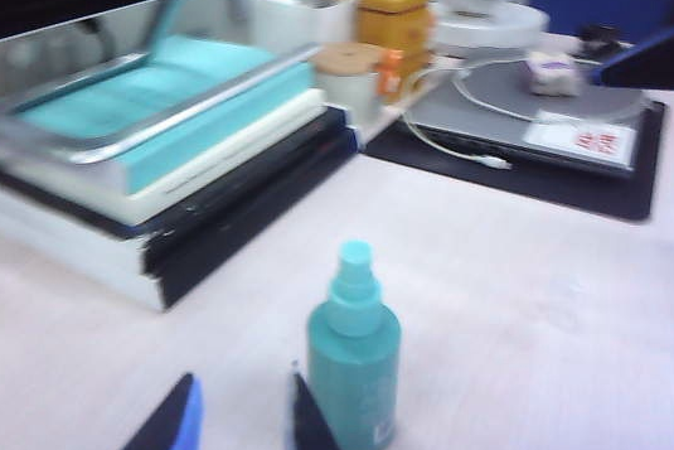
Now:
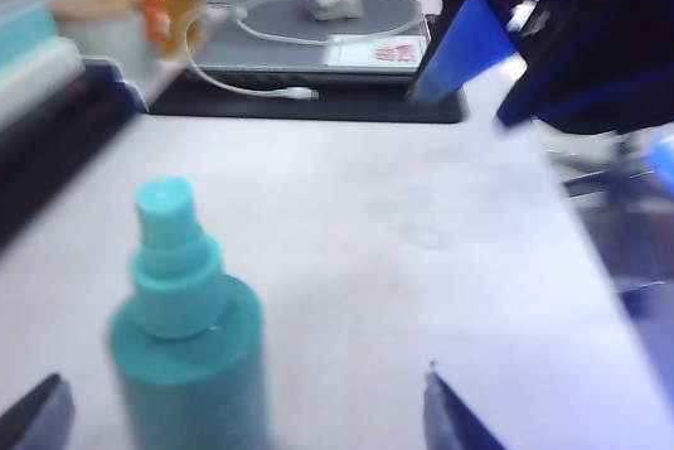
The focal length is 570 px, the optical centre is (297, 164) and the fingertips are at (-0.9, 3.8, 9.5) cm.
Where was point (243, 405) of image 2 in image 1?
[376, 389]
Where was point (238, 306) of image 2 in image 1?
[387, 328]
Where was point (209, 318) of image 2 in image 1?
[367, 330]
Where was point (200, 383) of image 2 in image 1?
[354, 366]
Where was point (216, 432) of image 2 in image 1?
[357, 400]
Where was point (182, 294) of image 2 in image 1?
[353, 311]
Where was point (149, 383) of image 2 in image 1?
[326, 357]
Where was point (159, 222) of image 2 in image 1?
[349, 266]
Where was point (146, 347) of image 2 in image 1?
[328, 335]
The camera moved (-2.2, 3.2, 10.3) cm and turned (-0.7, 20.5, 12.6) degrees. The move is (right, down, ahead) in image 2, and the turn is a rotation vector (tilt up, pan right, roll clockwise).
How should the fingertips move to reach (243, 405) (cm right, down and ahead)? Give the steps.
Same point in image 1: (376, 389)
Lens distortion: small
Without the rotation = (376, 389) rotated by (0.7, -20.5, -12.6) degrees = (218, 381)
Parallax in x = 218 - 243 = -25 px
Pixels from centre = 218 - 297 = -79 px
Depth = (focal length * move right - pixels from centre * move ahead) / parallax = (570 * (-2.2) - (-79) * 10.3) / (-25) = (-1254 - (-813.7)) / (-25) = -440.3 / (-25) = 17.6 cm
Right of the camera = (x - centre x) * depth / focal length = (243 - 297) * 17.6 / 570 = -1.7 cm
Down from the camera = (y - centre y) * depth / focal length = (405 - 164) * 17.6 / 570 = 7.4 cm
Offset = (right, down, depth) - fingertips = (-1.7, 7.4, 17.6) - (-0.9, 3.8, 9.5) = (-0.8, 3.6, 8.1) cm
Between the fingers? no
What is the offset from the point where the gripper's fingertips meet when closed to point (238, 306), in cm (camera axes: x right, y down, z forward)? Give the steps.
Same point in image 1: (387, 328)
Lens distortion: small, but there's too little parallax to triangulate reliably
Depth ~ 17.5 cm
Right of the camera = (x - centre x) * depth / focal length = (238 - 297) * 17.5 / 570 = -1.8 cm
Down from the camera = (y - centre y) * depth / focal length = (306 - 164) * 17.5 / 570 = 4.4 cm
Offset = (right, down, depth) - fingertips = (-1.8, 4.4, 17.5) - (-0.9, 3.8, 9.5) = (-0.9, 0.6, 8.0) cm
Between the fingers? no
